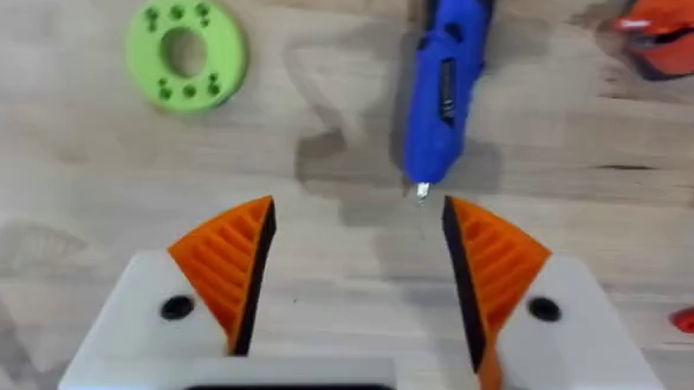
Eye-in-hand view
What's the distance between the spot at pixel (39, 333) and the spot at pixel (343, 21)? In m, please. ~0.400 meters
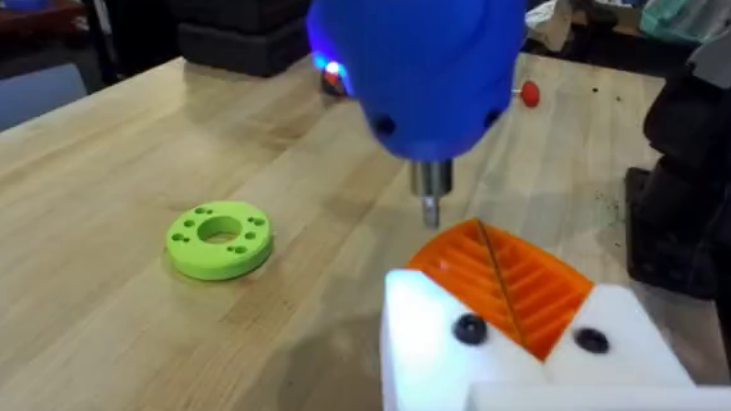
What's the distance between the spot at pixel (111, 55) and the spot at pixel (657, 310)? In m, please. ~2.776 meters
